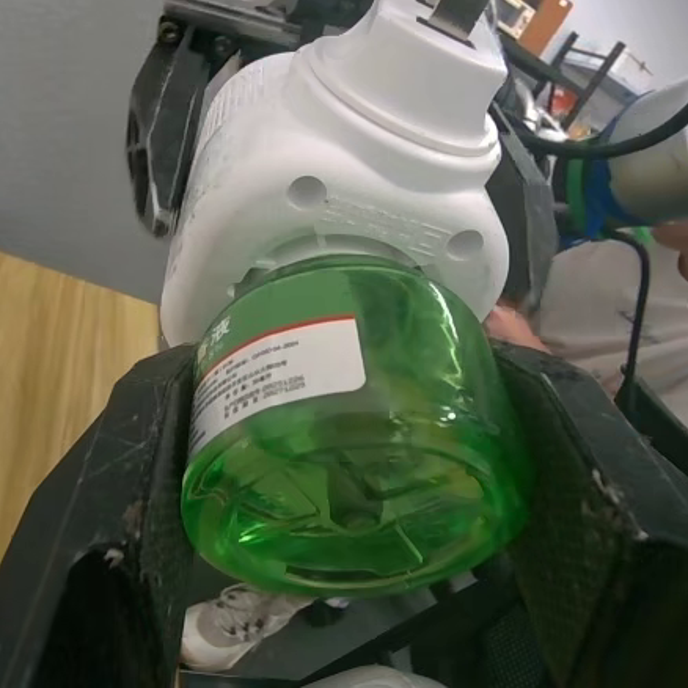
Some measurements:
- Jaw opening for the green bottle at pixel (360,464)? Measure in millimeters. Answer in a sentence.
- The span of the green bottle at pixel (360,464) from edge to edge is 38mm.
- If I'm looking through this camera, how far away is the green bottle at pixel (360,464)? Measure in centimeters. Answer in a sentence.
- From where the picture was taken, the green bottle at pixel (360,464) is about 6.6cm away.
